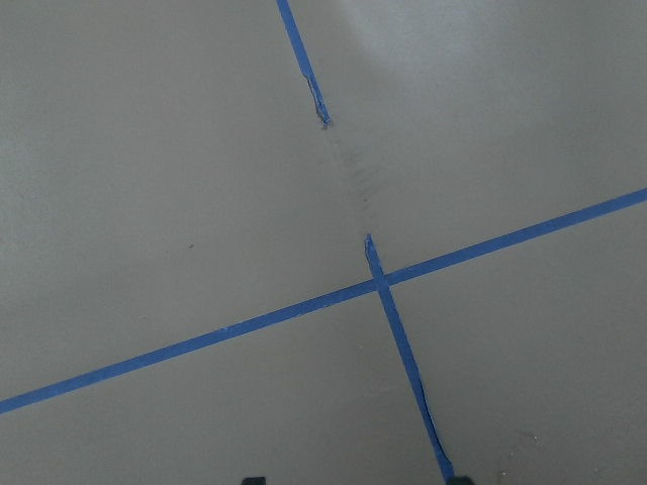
**Question:** Estimate, in the real 3D scene, the distance from point x=550, y=195 to point x=125, y=403.
**Answer:** 392 mm

**Question:** How far is it from point x=409, y=49 over to point x=35, y=464?
**Answer:** 478 mm

**Question:** How long would a straight line from point x=418, y=239 to point x=490, y=375 be?
**Answer:** 122 mm

